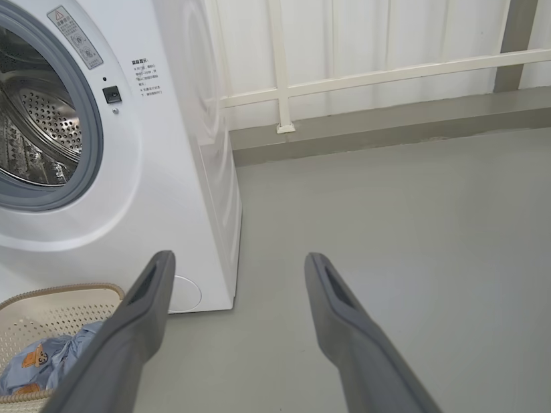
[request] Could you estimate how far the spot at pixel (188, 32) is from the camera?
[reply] Roughly 0.520 meters.
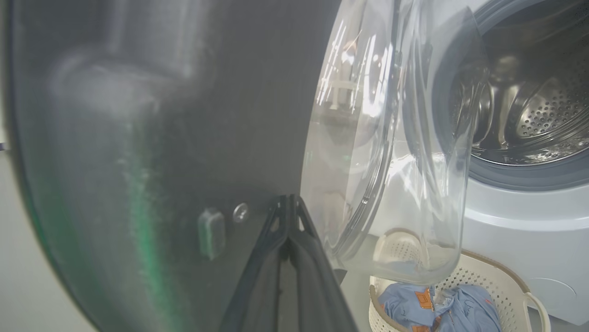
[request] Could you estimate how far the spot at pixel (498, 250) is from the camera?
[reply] Roughly 0.457 meters.
